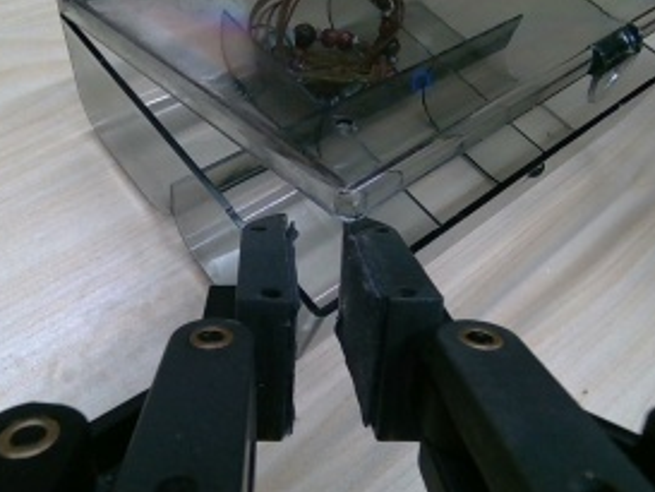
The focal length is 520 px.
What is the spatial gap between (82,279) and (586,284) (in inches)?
7.04

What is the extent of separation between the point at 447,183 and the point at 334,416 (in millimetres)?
104

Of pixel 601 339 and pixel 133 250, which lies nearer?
pixel 133 250

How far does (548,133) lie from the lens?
0.784ft

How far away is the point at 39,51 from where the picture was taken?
0.200 metres

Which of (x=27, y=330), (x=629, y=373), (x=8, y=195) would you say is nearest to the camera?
(x=27, y=330)

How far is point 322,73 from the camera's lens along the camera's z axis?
0.644 feet

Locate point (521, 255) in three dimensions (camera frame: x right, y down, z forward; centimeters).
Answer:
(7.2, 0.4, 20.3)

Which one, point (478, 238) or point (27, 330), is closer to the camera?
point (27, 330)

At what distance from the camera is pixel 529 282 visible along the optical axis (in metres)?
0.197

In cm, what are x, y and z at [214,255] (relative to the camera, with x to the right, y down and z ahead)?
(-3.6, 0.3, 16.2)

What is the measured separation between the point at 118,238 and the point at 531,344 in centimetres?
14.3

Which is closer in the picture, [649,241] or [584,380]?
[584,380]

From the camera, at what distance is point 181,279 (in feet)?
0.536

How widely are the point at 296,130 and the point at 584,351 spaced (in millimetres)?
125

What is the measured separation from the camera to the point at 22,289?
0.149 meters

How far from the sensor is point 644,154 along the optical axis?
252mm

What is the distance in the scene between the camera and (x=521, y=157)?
8.92 inches

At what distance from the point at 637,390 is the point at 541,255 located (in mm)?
55

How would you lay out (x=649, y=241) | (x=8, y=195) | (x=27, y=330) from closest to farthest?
1. (x=27, y=330)
2. (x=8, y=195)
3. (x=649, y=241)

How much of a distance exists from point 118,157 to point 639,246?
0.670 feet

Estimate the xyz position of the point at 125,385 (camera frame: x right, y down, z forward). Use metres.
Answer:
(-0.057, 0.040, 0.142)

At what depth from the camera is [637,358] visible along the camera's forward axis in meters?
0.191
